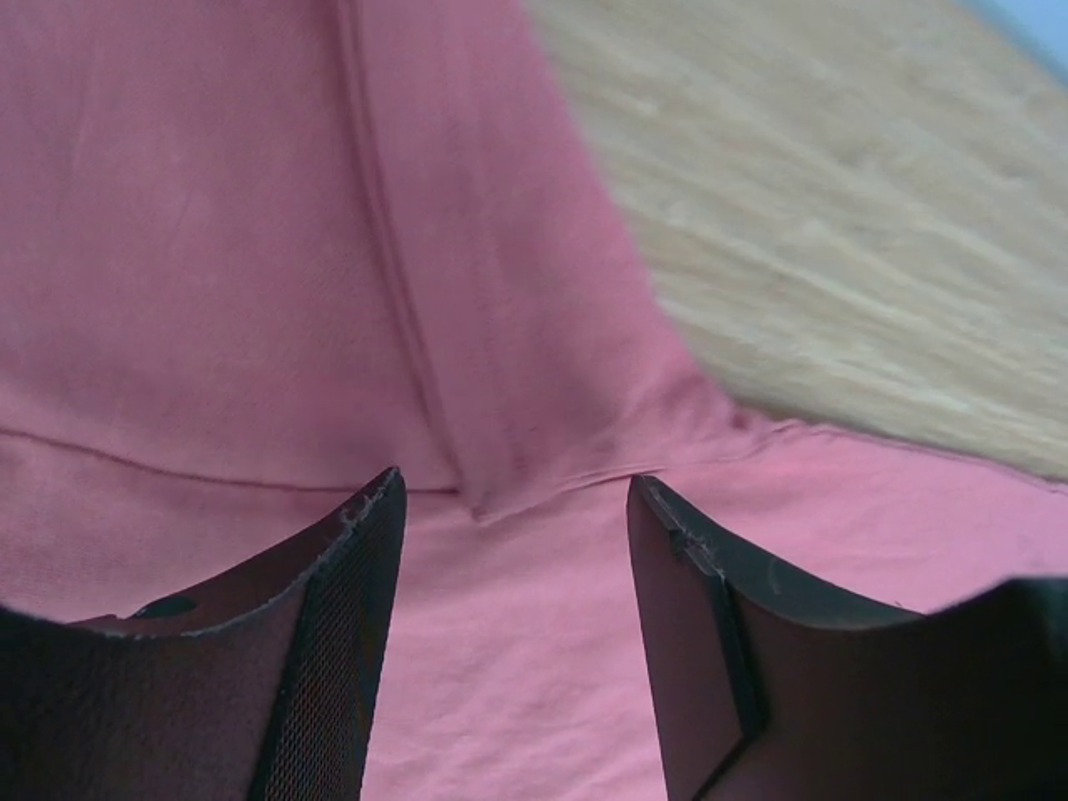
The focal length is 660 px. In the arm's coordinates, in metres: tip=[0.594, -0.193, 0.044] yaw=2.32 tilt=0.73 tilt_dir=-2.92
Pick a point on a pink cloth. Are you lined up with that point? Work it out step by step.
Pink cloth: pixel (317, 249)
Where the gripper would land if lowered straight down: (495, 462)
Gap right in the picture ≈ -0.037 m
Gap up in the picture ≈ 0.052 m
Picture right, in the arm's axes = (cos(yaw), sin(yaw)) = (cos(2.32), sin(2.32)) = (-0.681, 0.732)
Picture up, in the arm's axes = (-sin(yaw), cos(yaw)) = (-0.732, -0.681)
Move = gap right * picture right + gap up * picture up = -0.037 * (-0.681, 0.732) + 0.052 * (-0.732, -0.681) = (-0.013, -0.062) m
New position = tip + move = (0.594, -0.193) + (-0.013, -0.062) = (0.581, -0.255) m
Distance to move = sqrt((-0.013)^2 + (-0.062)^2) = 0.063 m
Lined up (within 0.02 m)? 0.063 >= 0.02, so no
